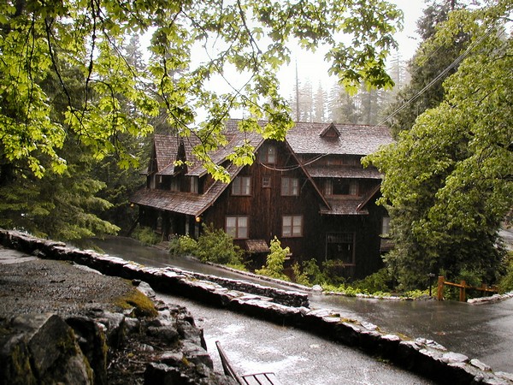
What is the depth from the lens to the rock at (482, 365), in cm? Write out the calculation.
Edge pixels: (470, 360), (492, 371)
True span across the line of sight ≈ 40.5 cm
Span in pixels = √((492 − 470)² + (371 − 360)²) = 25 px
Focal length ≈ 420 px
Depth = focal length × true span / span in pixels = 420 × 40.5 / 25 = 680.4 cm
